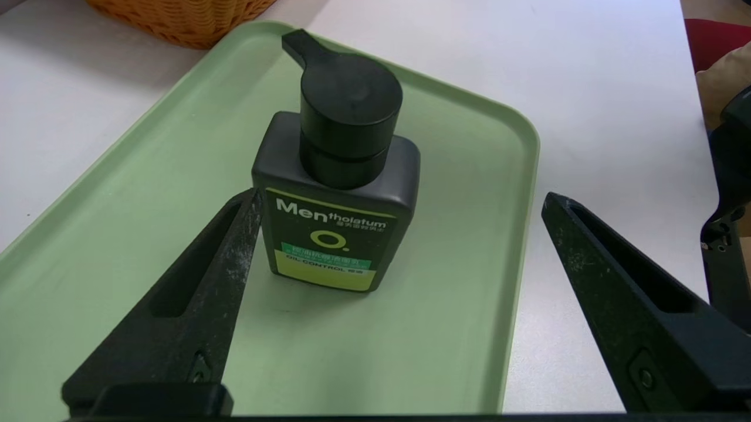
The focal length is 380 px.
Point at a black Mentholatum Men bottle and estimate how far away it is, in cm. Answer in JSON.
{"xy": [335, 166], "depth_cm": 12.7}
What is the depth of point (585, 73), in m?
0.376
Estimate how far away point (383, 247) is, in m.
0.166
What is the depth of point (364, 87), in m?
0.117
